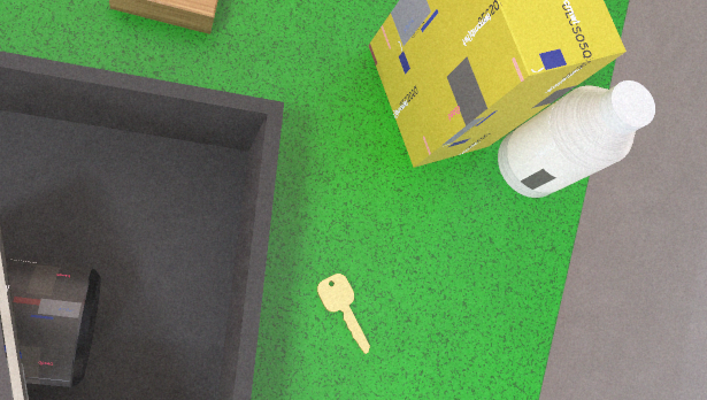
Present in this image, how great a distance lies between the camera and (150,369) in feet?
1.478

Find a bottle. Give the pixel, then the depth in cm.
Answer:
(574, 138), 47.6 cm

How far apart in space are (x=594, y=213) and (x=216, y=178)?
0.798 m

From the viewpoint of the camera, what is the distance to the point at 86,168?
46.9 centimetres

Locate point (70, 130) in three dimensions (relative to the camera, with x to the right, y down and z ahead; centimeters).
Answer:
(-18.4, -4.5, 47.2)

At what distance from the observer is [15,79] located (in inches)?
16.30

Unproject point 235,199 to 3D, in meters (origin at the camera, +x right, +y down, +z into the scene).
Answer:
(-0.079, 0.000, 0.492)

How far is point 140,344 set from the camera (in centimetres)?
45.3

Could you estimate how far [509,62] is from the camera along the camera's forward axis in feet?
1.301

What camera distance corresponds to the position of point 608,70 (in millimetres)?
611

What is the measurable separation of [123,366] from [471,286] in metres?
0.241

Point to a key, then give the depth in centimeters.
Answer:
[340,302], 49.5 centimeters

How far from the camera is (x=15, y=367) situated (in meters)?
0.310

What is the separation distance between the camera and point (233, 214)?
1.605ft
